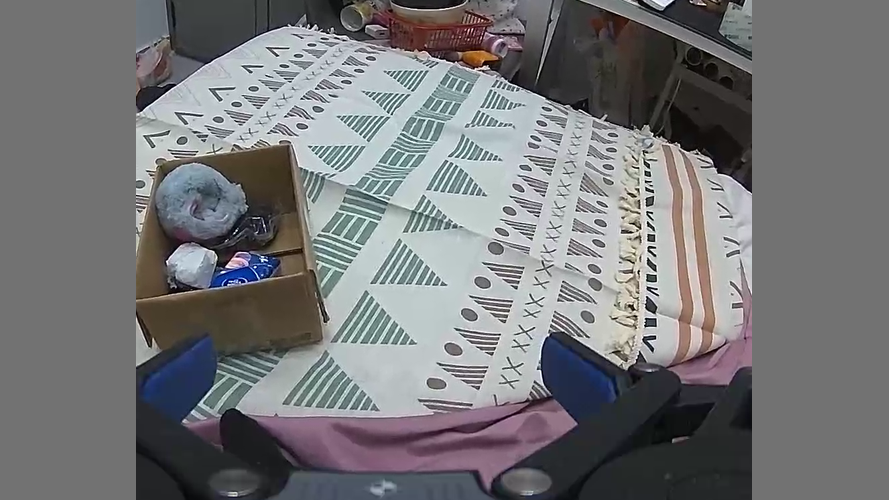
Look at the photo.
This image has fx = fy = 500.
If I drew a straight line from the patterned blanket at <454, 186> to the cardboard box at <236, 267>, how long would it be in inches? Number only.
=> 11.6
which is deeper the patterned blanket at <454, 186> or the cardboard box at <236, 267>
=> patterned blanket
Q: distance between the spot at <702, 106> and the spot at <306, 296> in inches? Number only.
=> 48.6
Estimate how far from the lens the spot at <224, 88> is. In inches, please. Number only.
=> 28.8
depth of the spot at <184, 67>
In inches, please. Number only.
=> 62.9
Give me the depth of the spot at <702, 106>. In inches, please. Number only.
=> 47.3
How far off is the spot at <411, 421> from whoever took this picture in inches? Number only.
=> 16.1
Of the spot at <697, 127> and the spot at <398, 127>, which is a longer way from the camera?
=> spot at <697, 127>
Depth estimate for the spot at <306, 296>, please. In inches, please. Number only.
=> 15.5
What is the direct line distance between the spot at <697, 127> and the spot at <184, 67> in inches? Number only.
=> 68.8
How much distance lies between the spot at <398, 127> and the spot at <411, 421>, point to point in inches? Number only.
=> 17.9
